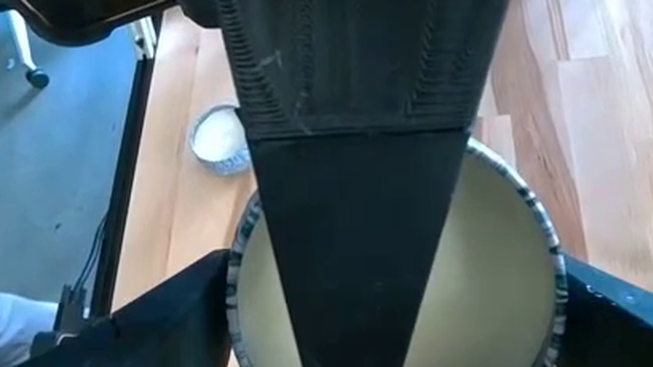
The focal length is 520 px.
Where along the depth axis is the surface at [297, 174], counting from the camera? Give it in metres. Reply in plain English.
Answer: 0.070 metres.
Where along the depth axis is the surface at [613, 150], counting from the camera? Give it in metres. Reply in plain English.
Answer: 0.407 metres.
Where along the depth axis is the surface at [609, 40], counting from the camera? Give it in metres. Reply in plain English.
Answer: 0.442 metres.
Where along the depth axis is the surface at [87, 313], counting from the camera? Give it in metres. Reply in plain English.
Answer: 0.474 metres.
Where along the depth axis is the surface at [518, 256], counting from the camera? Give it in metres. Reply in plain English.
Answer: 0.091 metres.
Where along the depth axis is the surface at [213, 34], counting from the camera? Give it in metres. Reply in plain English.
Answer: 0.565 metres.
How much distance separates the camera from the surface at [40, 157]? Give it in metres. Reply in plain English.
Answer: About 1.727 metres.
